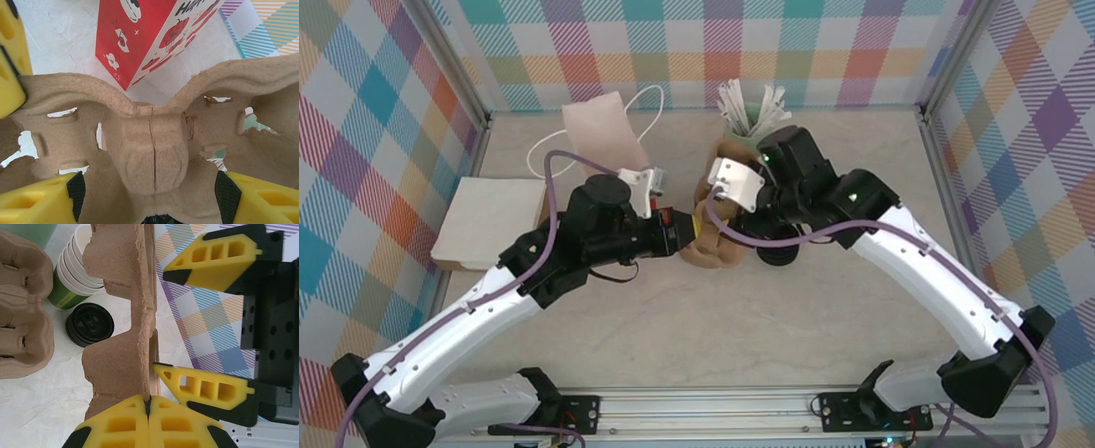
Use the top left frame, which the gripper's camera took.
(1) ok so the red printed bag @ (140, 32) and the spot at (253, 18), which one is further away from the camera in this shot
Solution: spot at (253, 18)
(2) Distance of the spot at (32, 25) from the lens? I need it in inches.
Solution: 15.2
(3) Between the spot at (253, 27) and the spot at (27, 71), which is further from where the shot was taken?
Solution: spot at (253, 27)
